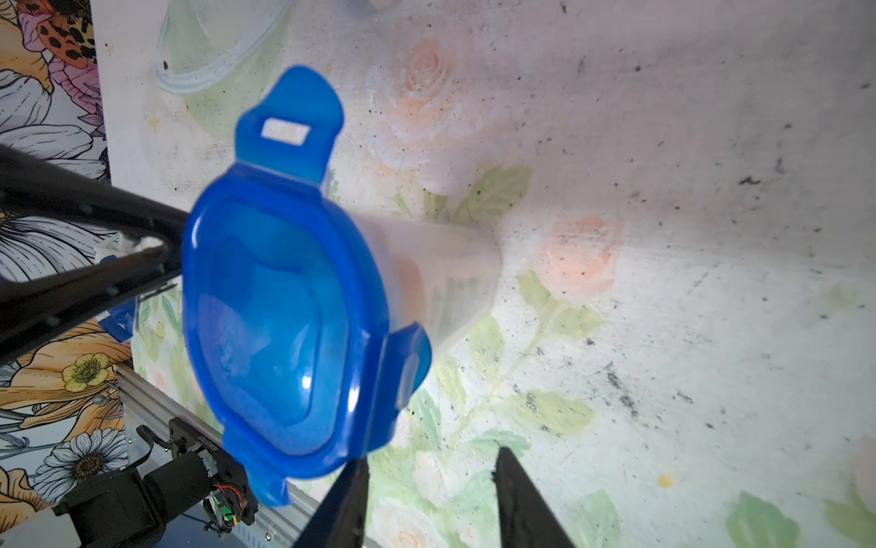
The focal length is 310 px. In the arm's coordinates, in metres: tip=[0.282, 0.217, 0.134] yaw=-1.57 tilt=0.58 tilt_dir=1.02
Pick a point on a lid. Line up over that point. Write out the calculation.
Lid: at (287, 234)
Spot straight below the gripper: (525, 335)
Offset right in the picture ≈ -0.040 m
Offset up in the picture ≈ 0.064 m
Picture right, in the arm's axes = (cos(yaw), sin(yaw)) = (cos(-1.57), sin(-1.57)) = (0.001, -1.000)
Picture up, in the arm's axes = (-sin(yaw), cos(yaw)) = (1.000, 0.001)
Move = offset right · picture right + offset up · picture up = -0.040 · (0.001, -1.000) + 0.064 · (1.000, 0.001) = (0.064, 0.040) m
New position = tip + move = (0.282, 0.217) + (0.064, 0.040) = (0.346, 0.257) m
Distance to move = √(0.064² + 0.040²) = 0.075 m
Lined up already (within 0.02 m)? 0.075 ≥ 0.02, so no
